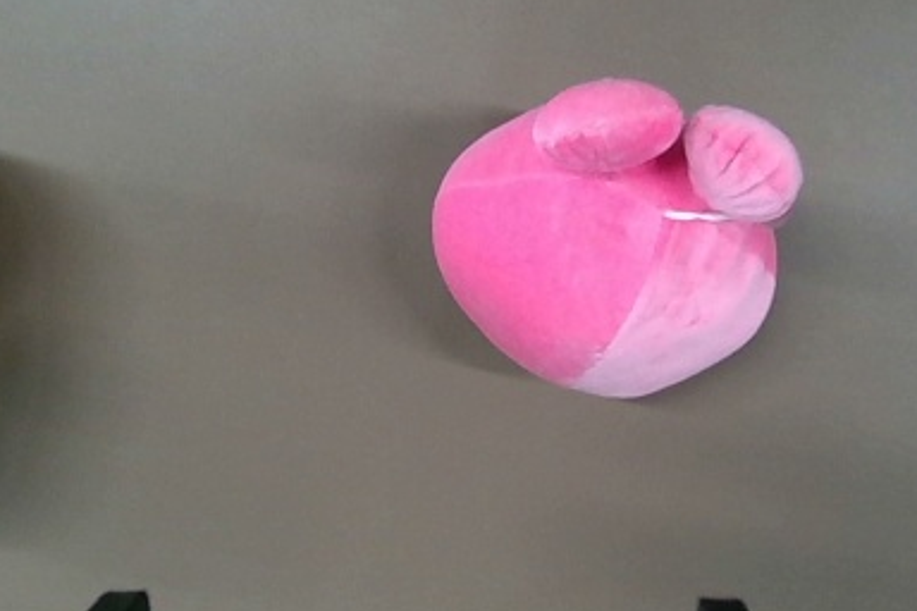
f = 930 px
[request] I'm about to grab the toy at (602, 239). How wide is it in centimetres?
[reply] Probably around 17.7 cm.
